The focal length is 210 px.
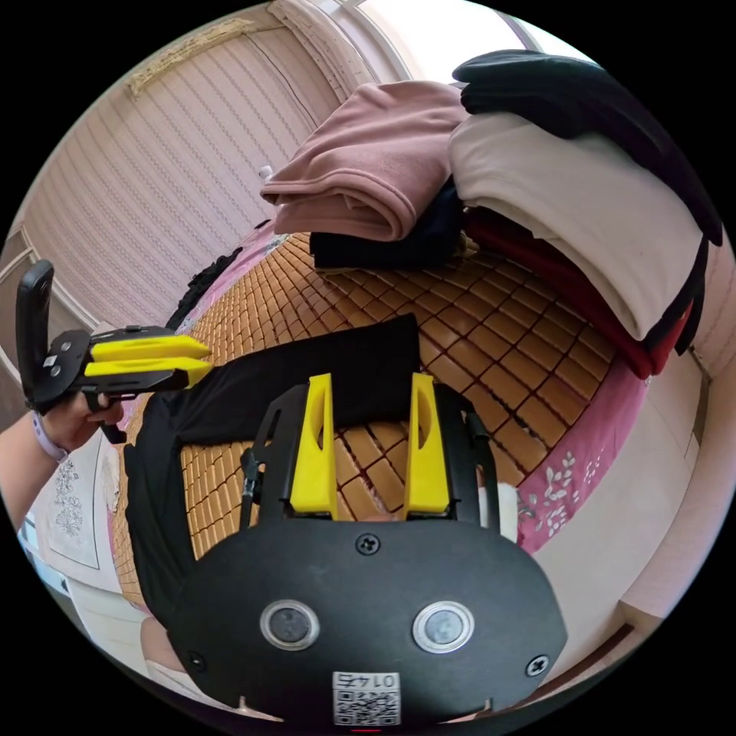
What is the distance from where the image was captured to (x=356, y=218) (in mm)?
214

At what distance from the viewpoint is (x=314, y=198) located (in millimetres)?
221

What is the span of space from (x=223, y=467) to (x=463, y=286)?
40.1 centimetres

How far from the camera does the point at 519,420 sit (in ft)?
0.482

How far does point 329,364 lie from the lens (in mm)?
254

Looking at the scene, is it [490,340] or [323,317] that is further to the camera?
[323,317]

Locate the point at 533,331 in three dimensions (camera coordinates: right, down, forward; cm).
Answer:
(16.1, -4.2, 17.3)

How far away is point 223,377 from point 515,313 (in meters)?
0.466

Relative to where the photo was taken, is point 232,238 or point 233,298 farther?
point 232,238

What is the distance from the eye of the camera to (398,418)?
0.190 metres

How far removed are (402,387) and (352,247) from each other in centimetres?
22.0

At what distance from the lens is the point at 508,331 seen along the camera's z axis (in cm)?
18.5

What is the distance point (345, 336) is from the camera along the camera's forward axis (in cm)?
26.6

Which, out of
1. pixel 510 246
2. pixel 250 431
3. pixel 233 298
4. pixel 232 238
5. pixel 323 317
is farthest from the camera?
pixel 232 238

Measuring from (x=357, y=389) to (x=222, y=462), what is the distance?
0.761 feet

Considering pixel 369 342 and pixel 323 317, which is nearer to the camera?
pixel 369 342

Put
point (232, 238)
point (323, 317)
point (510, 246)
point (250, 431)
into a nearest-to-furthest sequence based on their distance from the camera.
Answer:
point (510, 246) < point (250, 431) < point (323, 317) < point (232, 238)

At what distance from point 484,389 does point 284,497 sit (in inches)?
6.74

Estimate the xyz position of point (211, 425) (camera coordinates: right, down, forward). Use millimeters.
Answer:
(-263, 84, 298)

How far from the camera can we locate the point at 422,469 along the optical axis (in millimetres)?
68

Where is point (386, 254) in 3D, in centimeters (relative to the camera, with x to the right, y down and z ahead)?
(2.3, -15.7, 25.8)

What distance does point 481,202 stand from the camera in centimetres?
12.4

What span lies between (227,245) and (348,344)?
6.261 feet
